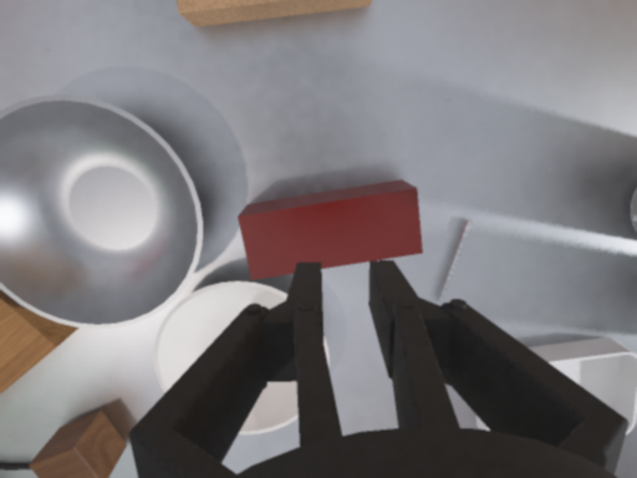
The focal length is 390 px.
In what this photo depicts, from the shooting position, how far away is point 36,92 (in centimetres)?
24.2

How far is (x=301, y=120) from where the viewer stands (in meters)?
0.250

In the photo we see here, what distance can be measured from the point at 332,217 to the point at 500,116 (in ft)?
0.431

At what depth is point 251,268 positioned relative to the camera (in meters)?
0.236

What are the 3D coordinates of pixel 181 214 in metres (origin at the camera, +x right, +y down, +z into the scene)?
(-0.090, -0.016, 0.252)

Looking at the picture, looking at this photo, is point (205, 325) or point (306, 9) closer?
point (306, 9)

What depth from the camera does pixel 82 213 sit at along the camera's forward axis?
25.9 cm

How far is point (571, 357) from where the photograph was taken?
0.282 meters

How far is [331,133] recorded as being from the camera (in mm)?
253

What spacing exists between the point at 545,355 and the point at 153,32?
346mm

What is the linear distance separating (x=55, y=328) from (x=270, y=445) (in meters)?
0.186

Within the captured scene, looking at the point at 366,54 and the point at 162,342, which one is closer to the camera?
the point at 366,54

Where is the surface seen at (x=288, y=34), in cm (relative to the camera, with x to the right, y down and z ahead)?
(-1.9, -12.5, 23.6)

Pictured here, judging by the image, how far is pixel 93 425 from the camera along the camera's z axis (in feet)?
0.961

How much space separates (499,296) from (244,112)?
22.4 centimetres

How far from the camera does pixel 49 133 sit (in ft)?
0.757

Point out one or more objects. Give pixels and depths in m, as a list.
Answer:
- block (331,228): 0.230 m
- bowl (92,213): 0.259 m

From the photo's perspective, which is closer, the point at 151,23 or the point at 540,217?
the point at 151,23
